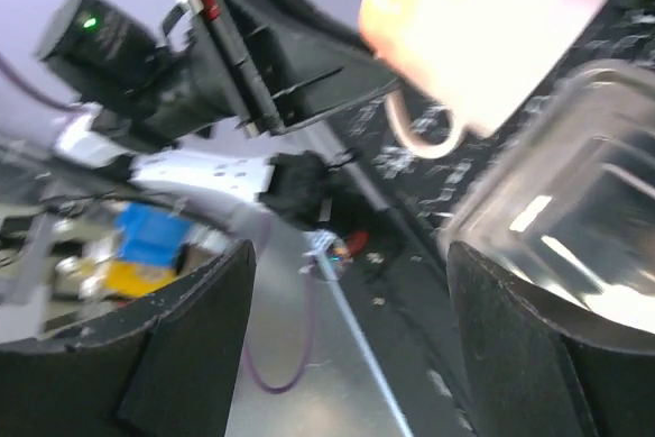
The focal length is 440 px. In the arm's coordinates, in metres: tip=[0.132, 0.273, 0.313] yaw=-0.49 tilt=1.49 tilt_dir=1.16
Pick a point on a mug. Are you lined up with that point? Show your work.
Mug: at (474, 5)
Where the gripper would land if it went straight down: (642, 370)
Offset right in the image: about 0.055 m, ignoring height (the point only appears left of the landing spot because of the viewpoint)
Offset up in the image: about 0.097 m
Image right, in the arm's axes = (cos(yaw), sin(yaw)) = (cos(-0.49), sin(-0.49)) = (0.882, -0.471)
Image up, in the arm's axes = (-sin(yaw), cos(yaw)) = (0.471, 0.882)
Move = offset right * image right + offset up * image up = 0.055 * (0.882, -0.471) + 0.097 * (0.471, 0.882) = (0.094, 0.060) m
Goal = tip + move = (0.132, 0.273) + (0.094, 0.060) = (0.226, 0.333) m
Length of the move = sqrt(0.094^2 + 0.060^2) = 0.112 m
Lined up (within 0.02 m)? 0.112 >= 0.02, so no
